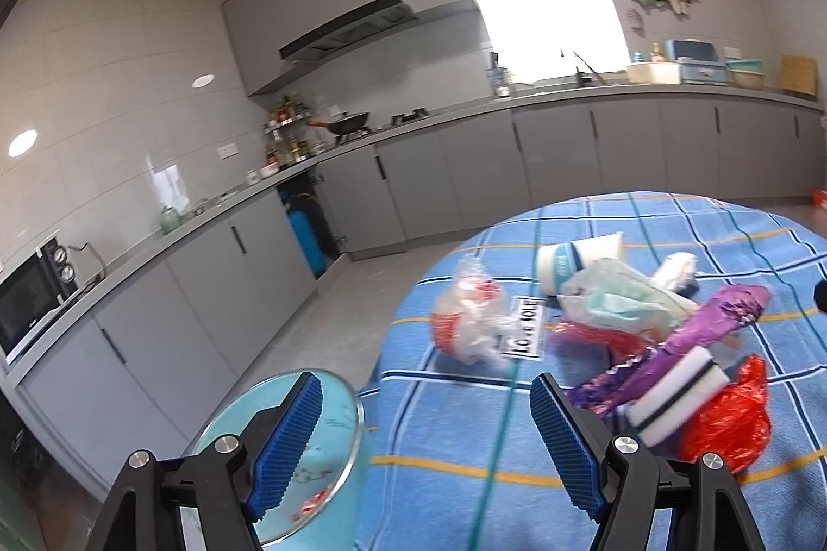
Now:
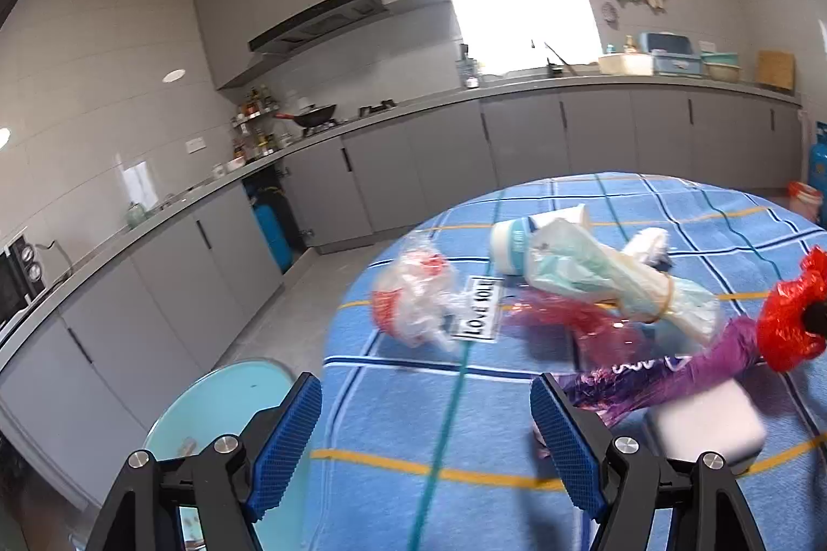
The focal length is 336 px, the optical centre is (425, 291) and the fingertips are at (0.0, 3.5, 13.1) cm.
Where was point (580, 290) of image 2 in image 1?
[618, 316]
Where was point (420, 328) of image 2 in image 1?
[477, 348]
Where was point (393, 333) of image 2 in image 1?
[450, 352]
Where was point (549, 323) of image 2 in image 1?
[590, 343]
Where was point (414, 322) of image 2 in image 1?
[472, 343]
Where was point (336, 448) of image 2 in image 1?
[400, 454]
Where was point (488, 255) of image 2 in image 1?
[531, 275]
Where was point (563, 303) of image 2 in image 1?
[603, 326]
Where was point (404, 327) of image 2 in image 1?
[463, 347]
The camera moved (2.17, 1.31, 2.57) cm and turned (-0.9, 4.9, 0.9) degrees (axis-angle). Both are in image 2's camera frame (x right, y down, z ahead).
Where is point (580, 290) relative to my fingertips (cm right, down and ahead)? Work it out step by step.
Match in image 1: (618, 316)
Lens distortion: too large to triangulate
Depth by eye ~ 18.5 cm
Right of the camera ~ 9.3 cm
Down from the camera ~ 0.0 cm
From the fingertips = (right, down, depth) - fingertips = (9.3, 0.0, 18.5) - (0.0, 3.5, 13.1) = (9.3, -3.5, 5.4) cm
Is that point where the fingertips would close? no
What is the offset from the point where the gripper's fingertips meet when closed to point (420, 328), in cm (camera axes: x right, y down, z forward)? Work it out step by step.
Match in image 1: (477, 348)
Lens distortion: small
With the camera's turn undone = (477, 348) rotated by (0.9, -4.9, -0.9) degrees = (449, 341)
Parallax in x = 449 - 420 = 29 px
Pixels from centre = 449 - 425 = 24 px
Depth = (focal length * move right - pixels from centre * move ahead) / parallax = (336 * 2.17 - 24 * 2.57) / 29 = (729.12 - 61.68) / 29 = 667.44 / 29 = 23.0 cm
Right of the camera = (x - centre x) * depth / focal length = (420 - 425) * 23.0 / 336 = -0.3 cm
Down from the camera = (y - centre y) * depth / focal length = (328 - 291) * 23.0 / 336 = 2.5 cm
From the fingertips = (right, down, depth) - fingertips = (-0.3, 2.5, 23.0) - (0.0, 3.5, 13.1) = (-0.3, -1.0, 9.9) cm
Is that point where the fingertips would close? no
